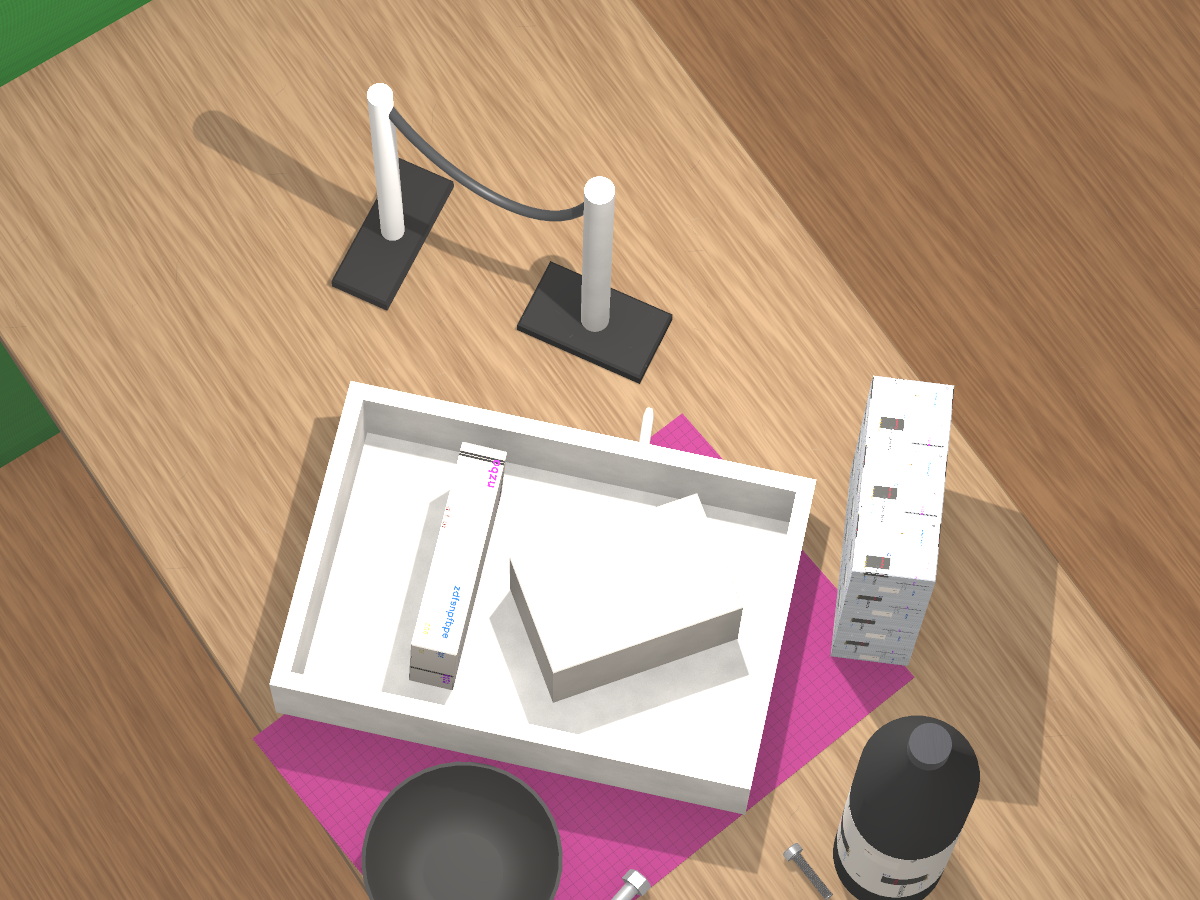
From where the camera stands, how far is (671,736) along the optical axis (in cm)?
274.4

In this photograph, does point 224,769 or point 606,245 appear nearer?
point 606,245

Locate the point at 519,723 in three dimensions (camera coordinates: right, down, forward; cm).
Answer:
(-6.2, 21.1, 267.1)

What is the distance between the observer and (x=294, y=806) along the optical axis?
347.7cm

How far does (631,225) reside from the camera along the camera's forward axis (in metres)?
2.907

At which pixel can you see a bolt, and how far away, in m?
(806, 869), 2.700 m

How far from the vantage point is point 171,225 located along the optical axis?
114.17 inches

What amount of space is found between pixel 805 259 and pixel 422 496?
15.03 inches

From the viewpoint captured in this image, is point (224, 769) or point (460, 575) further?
point (224, 769)

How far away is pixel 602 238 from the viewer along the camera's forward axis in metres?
2.683

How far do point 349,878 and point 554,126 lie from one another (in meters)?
0.894

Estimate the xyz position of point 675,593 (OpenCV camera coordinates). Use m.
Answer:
(0.059, 0.112, 2.703)

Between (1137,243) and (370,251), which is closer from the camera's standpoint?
(370,251)

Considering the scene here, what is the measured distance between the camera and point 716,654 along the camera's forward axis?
276.9 centimetres

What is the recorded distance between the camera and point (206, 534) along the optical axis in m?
2.802

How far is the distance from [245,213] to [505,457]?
352 millimetres

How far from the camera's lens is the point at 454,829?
2.712 metres

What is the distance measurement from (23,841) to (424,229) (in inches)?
36.17
